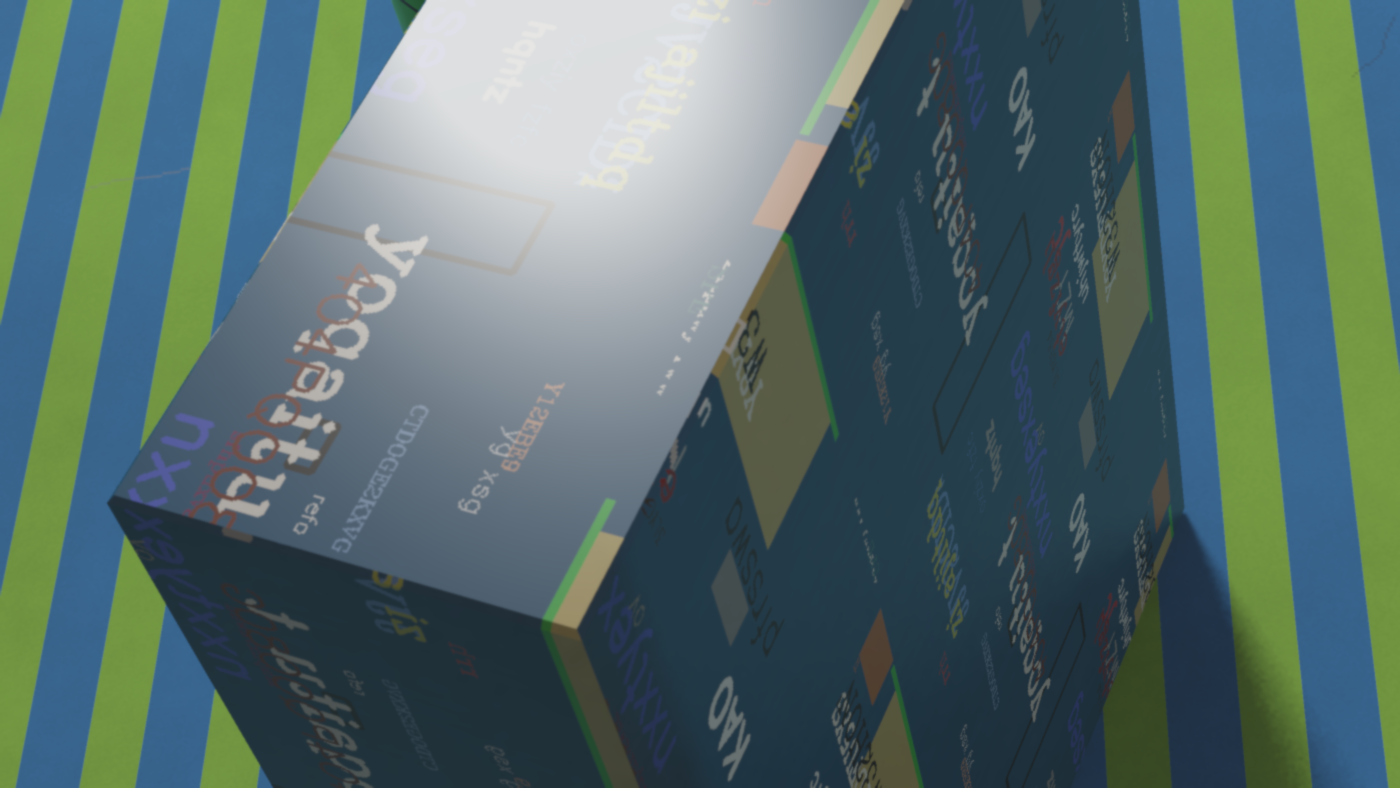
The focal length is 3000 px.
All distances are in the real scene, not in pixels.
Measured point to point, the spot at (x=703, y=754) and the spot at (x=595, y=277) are fifty-eight millimetres apart.
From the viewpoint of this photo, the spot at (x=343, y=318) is three hundred forty-two millimetres away.
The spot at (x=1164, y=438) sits five hundred twenty-two millimetres from the camera.
